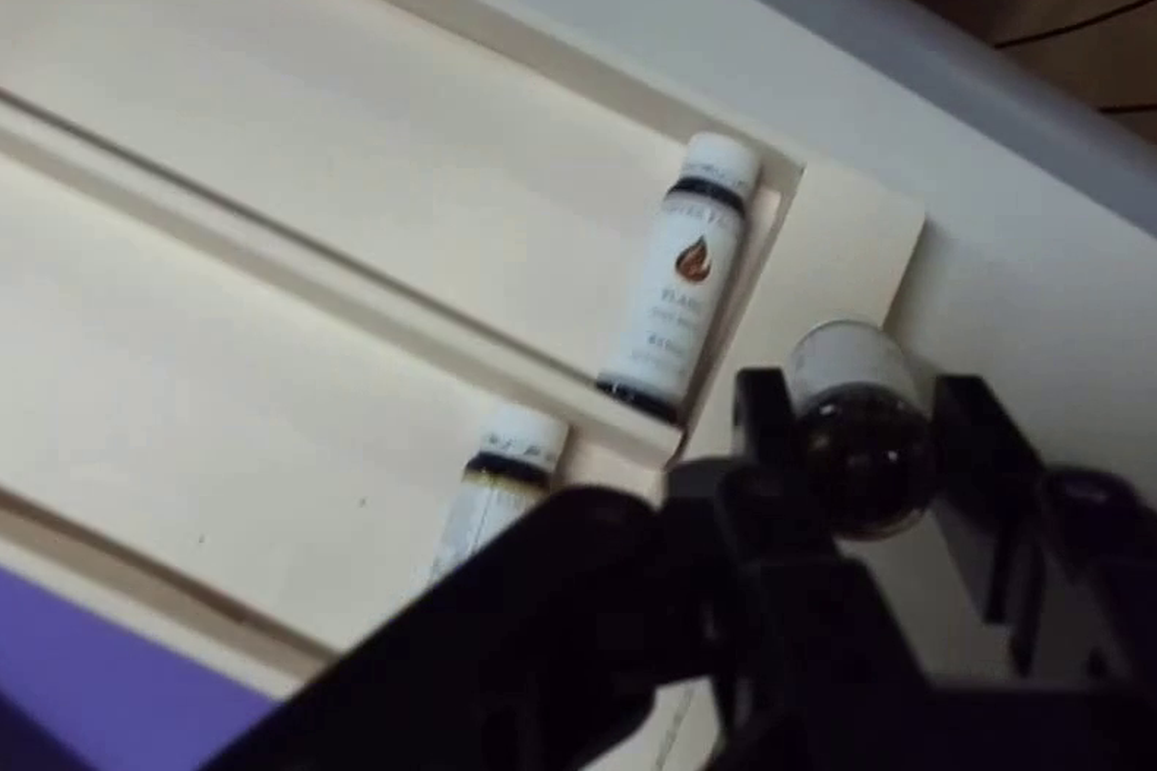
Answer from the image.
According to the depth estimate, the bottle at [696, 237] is 29.1 cm from the camera.
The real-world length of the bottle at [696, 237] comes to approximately 8.0 cm.
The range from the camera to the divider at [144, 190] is 27.9 cm.
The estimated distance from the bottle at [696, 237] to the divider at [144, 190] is 14.5 cm.
